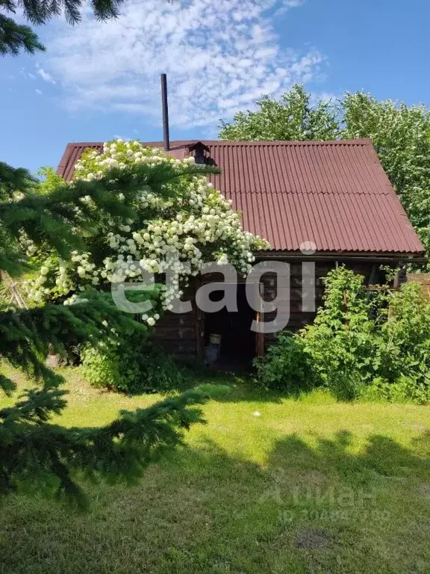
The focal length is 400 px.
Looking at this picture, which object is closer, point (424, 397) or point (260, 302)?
point (424, 397)

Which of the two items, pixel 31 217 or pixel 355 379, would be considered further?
pixel 355 379

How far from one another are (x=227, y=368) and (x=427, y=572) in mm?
5814

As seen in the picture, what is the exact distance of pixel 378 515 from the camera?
11.6 feet

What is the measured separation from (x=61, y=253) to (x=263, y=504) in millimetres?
3181

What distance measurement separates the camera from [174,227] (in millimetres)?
6062

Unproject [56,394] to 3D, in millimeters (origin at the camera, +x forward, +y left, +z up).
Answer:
(2508, 997, -673)

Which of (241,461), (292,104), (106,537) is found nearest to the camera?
(106,537)

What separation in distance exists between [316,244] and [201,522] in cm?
541

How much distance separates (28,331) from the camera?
6.16 ft

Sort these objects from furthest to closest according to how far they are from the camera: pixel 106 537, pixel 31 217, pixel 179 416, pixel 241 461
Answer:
pixel 241 461 > pixel 106 537 > pixel 179 416 > pixel 31 217

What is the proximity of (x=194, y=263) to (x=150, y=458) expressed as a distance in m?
4.53

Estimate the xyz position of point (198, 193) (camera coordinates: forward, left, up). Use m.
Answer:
(6.66, 0.28, 1.56)

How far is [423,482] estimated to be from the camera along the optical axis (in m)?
4.11

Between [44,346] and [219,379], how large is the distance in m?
5.74

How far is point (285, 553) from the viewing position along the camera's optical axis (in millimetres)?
3053

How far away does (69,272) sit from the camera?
20.5 feet

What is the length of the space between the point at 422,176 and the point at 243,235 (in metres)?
13.8

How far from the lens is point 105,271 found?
5992 mm

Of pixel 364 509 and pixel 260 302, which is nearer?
pixel 364 509

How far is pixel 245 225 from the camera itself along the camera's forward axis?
812cm

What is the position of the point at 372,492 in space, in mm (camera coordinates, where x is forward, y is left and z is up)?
(3898, -1535, -2002)

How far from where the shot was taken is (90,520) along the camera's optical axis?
11.3ft
